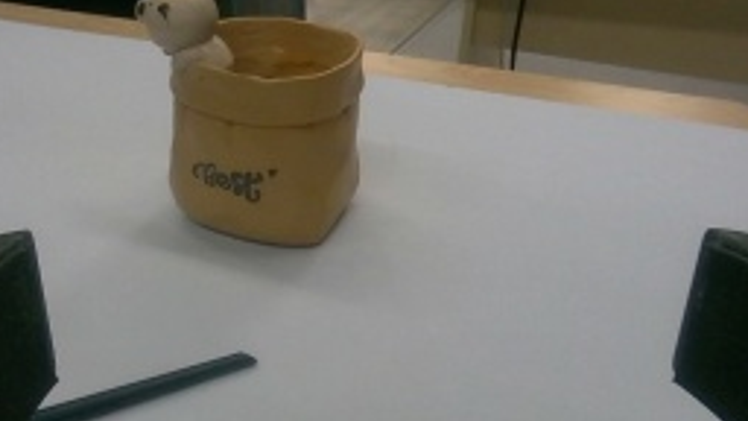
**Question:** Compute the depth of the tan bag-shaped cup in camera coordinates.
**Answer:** Roughly 24.3 centimeters.

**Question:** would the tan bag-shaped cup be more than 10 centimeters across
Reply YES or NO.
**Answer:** NO.

